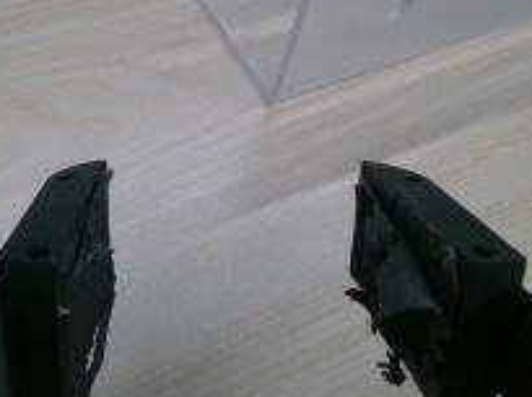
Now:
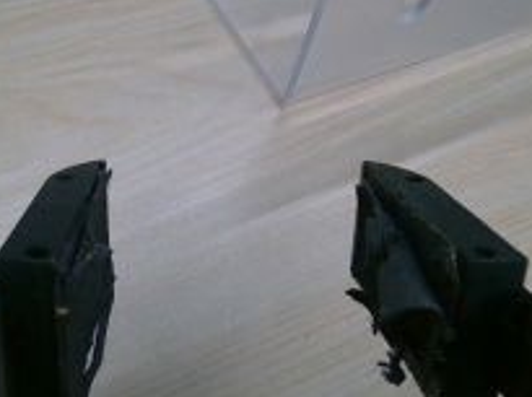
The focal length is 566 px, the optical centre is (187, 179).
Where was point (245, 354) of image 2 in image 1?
[232, 350]
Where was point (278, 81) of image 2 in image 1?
[266, 79]
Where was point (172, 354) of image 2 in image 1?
[160, 350]
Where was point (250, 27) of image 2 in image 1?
[238, 25]
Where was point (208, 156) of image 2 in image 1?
[196, 154]
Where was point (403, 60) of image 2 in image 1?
[390, 58]
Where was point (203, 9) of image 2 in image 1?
[192, 7]
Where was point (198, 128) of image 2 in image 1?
[186, 126]
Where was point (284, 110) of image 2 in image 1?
[271, 107]
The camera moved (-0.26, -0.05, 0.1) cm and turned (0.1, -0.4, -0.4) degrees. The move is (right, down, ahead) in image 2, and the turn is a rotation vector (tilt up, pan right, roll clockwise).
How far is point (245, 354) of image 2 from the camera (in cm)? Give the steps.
In image 1: (232, 350)
Lens distortion: small
Without the rotation = (232, 350) rotated by (-0.1, 0.4, 0.4) degrees = (235, 352)
Disparity in x = 235 - 245 = -10 px
Pixels from centre = 235 - 187 = 48 px
Depth = (focal length · move right - pixels from centre · move ahead) / disparity = (566 · (-0.26) - 48 · 0.1) / (-10) = (-147.16 - 4.8) / (-10) = -151.96 / (-10) = 15.2 cm
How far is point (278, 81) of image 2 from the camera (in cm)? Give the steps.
In image 1: (266, 79)
Lens distortion: small
Without the rotation = (266, 79) rotated by (-0.1, 0.4, 0.4) degrees = (271, 80)
Disparity in x = 271 - 278 = -7 px, too small to triangulate
Depth ≈ 19.0 cm
